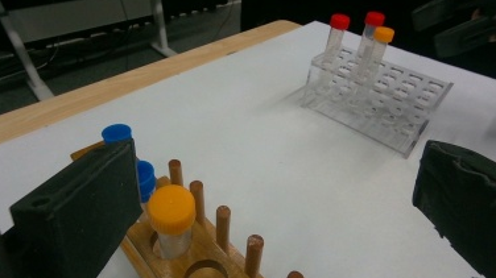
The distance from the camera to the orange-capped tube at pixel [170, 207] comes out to 12.6 cm.
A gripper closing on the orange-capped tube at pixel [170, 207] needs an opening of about 1.8 cm.
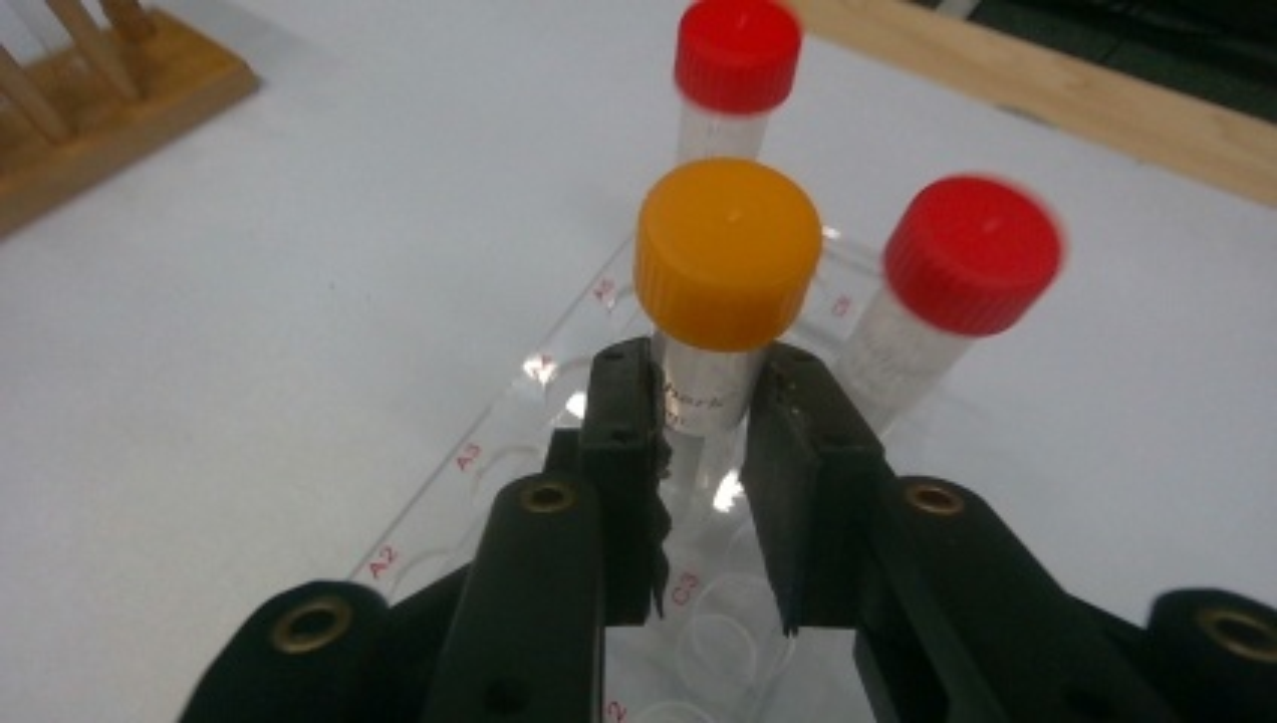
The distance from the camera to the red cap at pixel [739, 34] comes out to 10.6 cm.
